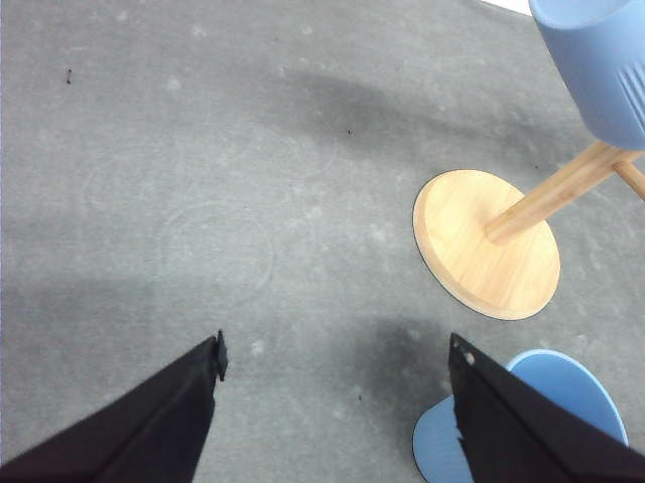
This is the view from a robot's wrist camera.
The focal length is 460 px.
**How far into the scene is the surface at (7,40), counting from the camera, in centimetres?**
35.5 centimetres or so.

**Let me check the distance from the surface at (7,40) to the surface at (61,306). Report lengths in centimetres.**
Roughly 22.7 centimetres.

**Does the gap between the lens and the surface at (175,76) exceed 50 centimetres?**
Nope

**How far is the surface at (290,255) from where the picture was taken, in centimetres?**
About 35.6 centimetres.

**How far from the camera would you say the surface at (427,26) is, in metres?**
Estimated at 0.571 metres.

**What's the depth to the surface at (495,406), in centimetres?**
About 9.6 centimetres from the camera.

